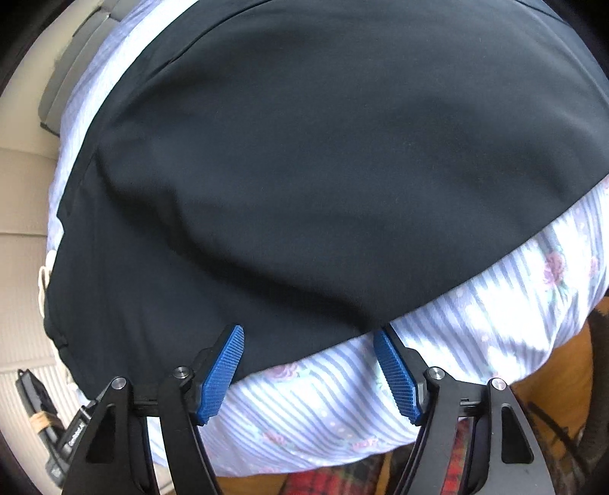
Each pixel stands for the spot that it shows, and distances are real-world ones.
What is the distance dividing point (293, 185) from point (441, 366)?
0.105 m

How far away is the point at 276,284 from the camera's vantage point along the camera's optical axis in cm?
10.2

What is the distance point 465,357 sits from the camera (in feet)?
0.269

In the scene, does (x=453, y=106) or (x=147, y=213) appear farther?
(x=147, y=213)

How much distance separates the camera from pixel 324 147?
0.095 meters

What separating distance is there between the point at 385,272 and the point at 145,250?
0.143 m

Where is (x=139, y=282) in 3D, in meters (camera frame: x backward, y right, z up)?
(-0.127, -0.113, -0.014)

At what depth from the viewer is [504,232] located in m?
0.071

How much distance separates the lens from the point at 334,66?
0.087 metres

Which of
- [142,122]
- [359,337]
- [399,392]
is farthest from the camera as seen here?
[142,122]

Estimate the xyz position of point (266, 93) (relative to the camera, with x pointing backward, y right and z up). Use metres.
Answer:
(-0.100, -0.022, 0.089)

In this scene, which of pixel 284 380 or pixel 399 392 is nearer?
pixel 399 392

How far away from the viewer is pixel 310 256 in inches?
3.75

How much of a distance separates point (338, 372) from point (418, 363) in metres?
0.039

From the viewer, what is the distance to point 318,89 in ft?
0.303

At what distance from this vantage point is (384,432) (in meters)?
0.100

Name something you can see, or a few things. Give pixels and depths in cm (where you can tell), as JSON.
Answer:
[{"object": "beige tiled floor", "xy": [19, 229]}, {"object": "wooden floor", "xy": [552, 366]}, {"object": "red plaid fabric", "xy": [335, 476]}, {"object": "pants", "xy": [324, 171], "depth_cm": 9.5}]

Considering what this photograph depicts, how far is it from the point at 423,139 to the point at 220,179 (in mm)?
98
